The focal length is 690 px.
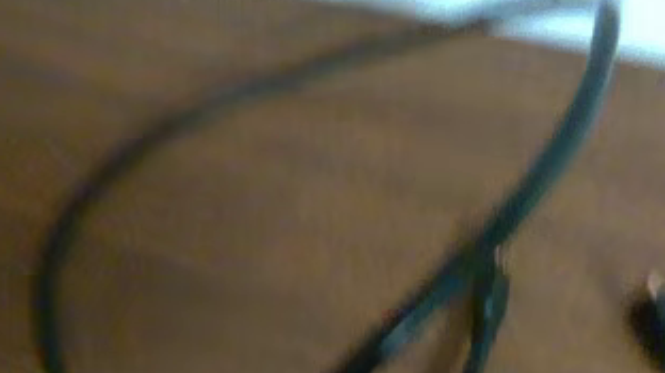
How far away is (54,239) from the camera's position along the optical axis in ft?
0.86

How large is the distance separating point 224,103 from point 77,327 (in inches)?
4.46

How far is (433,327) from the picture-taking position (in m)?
0.24

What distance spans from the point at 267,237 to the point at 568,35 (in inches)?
6.18

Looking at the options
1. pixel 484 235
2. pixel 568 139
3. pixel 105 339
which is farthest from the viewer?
pixel 568 139

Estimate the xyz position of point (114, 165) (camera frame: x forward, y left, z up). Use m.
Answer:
(0.281, 0.090, 0.009)

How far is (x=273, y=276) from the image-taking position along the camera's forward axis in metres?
0.25

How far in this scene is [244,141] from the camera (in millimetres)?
288

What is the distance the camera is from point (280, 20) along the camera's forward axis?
326 mm

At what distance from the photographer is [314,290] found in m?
0.25

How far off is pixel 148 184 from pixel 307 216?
0.218 feet

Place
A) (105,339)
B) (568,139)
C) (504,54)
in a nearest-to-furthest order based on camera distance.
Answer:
(105,339) < (568,139) < (504,54)

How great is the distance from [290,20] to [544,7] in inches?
4.32

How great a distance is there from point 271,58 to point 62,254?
125 millimetres

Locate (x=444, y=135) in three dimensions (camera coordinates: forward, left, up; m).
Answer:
(0.288, -0.045, 0.020)

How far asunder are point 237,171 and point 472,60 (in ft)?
0.37

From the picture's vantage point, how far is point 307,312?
244mm

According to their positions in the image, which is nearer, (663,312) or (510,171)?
(663,312)

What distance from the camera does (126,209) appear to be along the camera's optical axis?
26.9 centimetres

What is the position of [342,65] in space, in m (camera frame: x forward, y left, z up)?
(0.310, -0.003, 0.052)

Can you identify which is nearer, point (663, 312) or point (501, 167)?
point (663, 312)

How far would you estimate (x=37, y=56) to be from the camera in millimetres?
317

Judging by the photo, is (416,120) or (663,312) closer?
(663,312)
